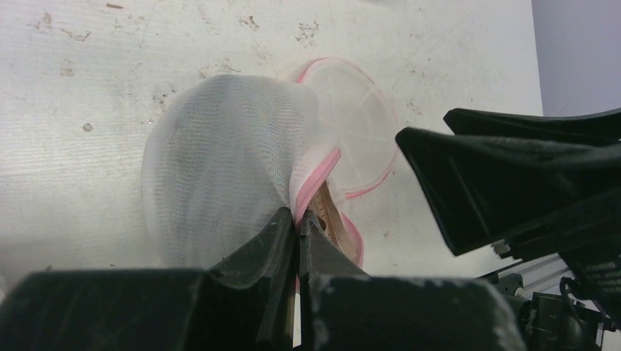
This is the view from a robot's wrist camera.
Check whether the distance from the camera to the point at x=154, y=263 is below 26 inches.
yes

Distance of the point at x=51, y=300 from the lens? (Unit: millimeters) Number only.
32

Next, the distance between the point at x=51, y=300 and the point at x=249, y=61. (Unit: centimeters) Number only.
33.0

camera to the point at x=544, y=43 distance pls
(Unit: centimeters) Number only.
63.0

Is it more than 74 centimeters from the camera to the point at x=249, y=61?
no

